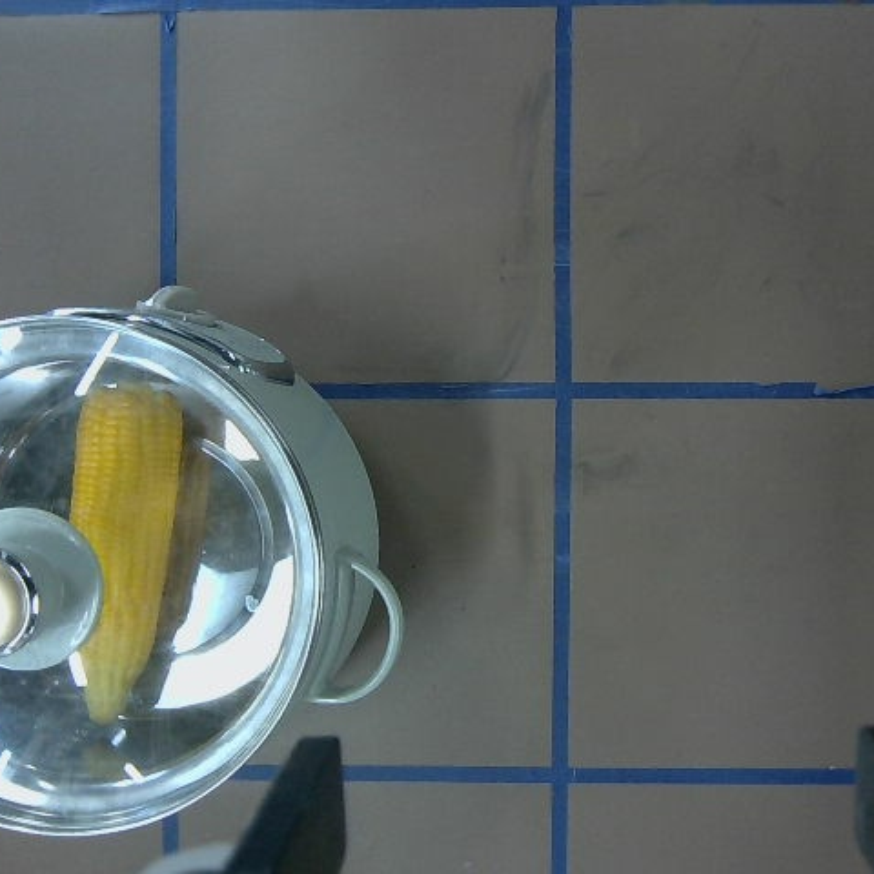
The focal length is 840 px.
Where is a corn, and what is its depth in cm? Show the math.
Pixel: (128, 459)
Opposite edges: (105, 724), (134, 384)
Size in pixels = √((134 − 105)² + (724 − 384)²) = 341 px
True size ≈ 16.6 cm
Distance from the camera = focal length × true size ÷ size in pixels = 840 × 16.6 ÷ 341 = 40.9 cm
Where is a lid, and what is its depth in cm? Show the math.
Pixel: (132, 541)
Opposite edges: (132, 325), (132, 825)
Size in pixels = 825 − 325 = 500 px
True size ≈ 23.6 cm
Distance from the camera = focal length × true size ÷ size in pixels = 840 × 23.6 ÷ 500 = 39.6 cm
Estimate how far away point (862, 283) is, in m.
0.509
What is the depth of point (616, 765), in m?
0.520
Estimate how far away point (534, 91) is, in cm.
50.9
